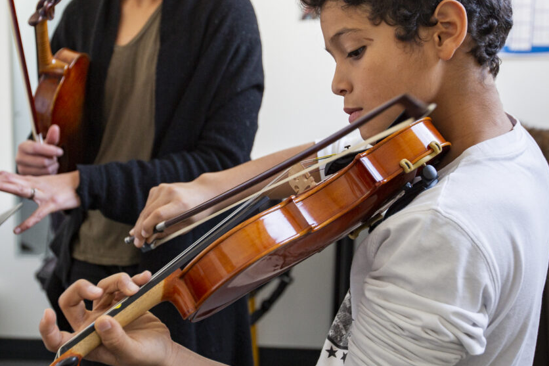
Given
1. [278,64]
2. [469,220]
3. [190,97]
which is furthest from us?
[278,64]

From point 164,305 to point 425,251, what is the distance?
733mm

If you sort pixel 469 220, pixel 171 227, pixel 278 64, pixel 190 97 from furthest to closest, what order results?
pixel 278 64
pixel 190 97
pixel 171 227
pixel 469 220

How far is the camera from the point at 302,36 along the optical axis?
2.48 metres

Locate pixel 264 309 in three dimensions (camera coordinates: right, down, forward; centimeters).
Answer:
(-4, 42, 225)

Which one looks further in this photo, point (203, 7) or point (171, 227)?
point (203, 7)

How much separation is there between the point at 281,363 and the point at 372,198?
2151mm

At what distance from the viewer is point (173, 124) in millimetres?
1258

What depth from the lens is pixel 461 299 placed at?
24.2 inches

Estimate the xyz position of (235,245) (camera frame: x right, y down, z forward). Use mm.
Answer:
(-39, 61, 665)

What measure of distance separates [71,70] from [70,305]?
24.0 inches

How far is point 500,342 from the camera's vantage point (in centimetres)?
71

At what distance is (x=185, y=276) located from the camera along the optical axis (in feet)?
2.30

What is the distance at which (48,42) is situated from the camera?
1.25 m

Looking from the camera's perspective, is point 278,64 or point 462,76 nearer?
point 462,76

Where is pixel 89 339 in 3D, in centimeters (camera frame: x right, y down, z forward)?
(-18, 15, 65)

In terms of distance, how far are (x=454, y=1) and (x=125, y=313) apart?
0.46m

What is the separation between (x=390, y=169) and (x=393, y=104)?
0.11 meters

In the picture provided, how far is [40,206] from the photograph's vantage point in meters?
1.08

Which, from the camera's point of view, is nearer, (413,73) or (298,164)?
(413,73)

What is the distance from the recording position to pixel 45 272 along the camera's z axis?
2.15 m

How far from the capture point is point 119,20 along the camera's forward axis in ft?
4.44

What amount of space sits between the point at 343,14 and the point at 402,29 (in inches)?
2.9
